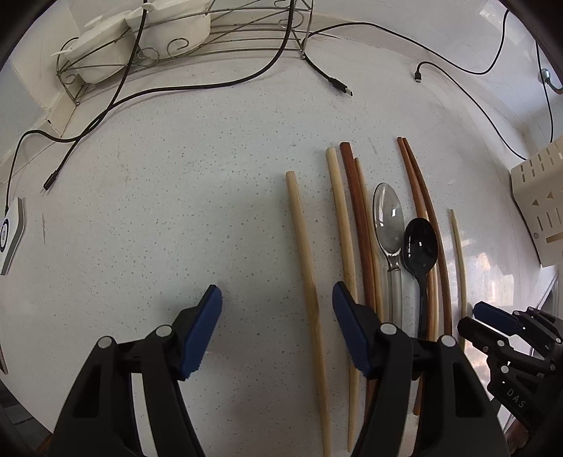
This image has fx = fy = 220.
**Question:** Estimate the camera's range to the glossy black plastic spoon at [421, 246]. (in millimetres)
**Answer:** 131 mm.

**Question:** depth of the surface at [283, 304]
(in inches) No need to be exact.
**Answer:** 5 in.

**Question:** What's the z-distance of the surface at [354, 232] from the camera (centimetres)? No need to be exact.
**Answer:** 14 cm.

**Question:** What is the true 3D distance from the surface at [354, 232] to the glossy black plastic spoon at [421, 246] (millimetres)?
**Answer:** 52 mm.

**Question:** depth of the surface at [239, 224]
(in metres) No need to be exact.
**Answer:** 0.14 m.

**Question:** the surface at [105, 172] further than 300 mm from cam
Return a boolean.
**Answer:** False

